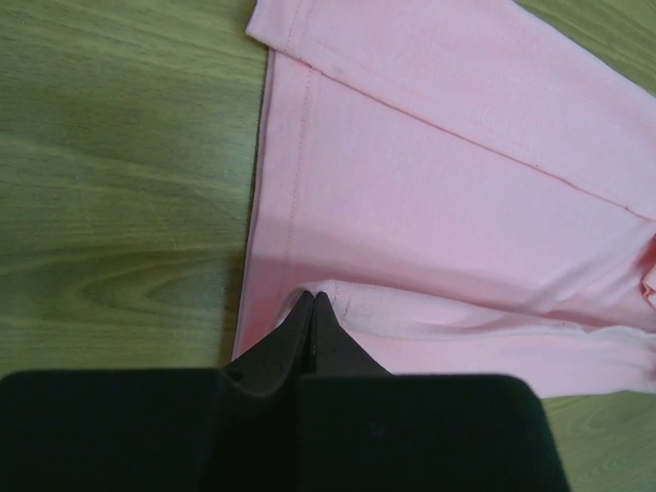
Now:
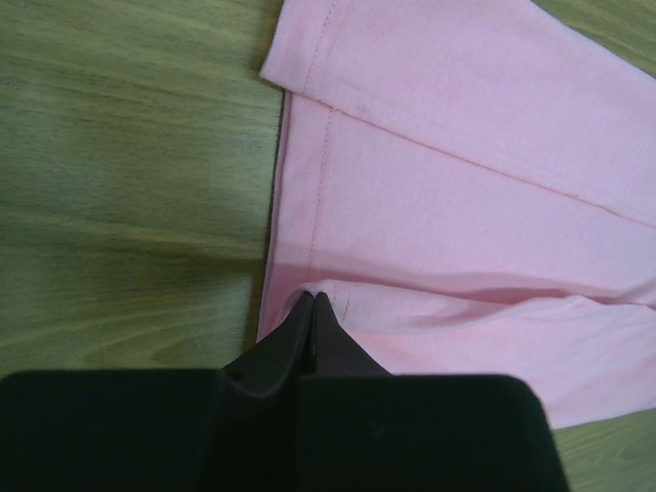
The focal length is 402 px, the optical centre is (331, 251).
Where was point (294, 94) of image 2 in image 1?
[277, 52]
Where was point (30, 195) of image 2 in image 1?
[33, 125]
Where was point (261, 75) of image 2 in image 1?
[247, 32]
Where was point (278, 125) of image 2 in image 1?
[263, 78]
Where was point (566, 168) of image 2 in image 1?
[525, 139]
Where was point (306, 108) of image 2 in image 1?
[288, 65]
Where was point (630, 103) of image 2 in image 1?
[580, 83]
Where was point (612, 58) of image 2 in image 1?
[562, 42]
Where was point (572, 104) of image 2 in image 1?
[528, 80]
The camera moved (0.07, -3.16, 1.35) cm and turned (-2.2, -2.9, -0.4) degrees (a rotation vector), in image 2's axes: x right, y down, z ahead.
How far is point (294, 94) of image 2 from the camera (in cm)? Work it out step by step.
Match in image 1: (277, 52)
Lens distortion: small
With the camera's turn undone = (277, 52) rotated by (2.2, 2.9, 0.4) degrees = (298, 33)
Shift in y = 33 - 94 = -61 px
Pixels from centre = 33 - 251 = -218 px
Depth = (focal length * move down - pixels from centre * move ahead) / shift = (402 * (-3.16) - (-218) * 1.35) / (-61) = (-1270.32 - (-294.3)) / (-61) = -976.02 / (-61) = 16.0 cm
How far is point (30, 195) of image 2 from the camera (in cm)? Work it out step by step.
Match in image 1: (33, 125)
Lens distortion: small
With the camera's turn undone = (33, 125) rotated by (2.2, 2.9, 0.4) degrees = (61, 111)
Shift in y = 111 - 195 = -84 px
Pixels from centre = 111 - 251 = -140 px
Depth = (focal length * move down - pixels from centre * move ahead) / shift = (402 * (-3.16) - (-140) * 1.35) / (-84) = (-1270.32 - (-189)) / (-84) = -1081.32 / (-84) = 12.9 cm
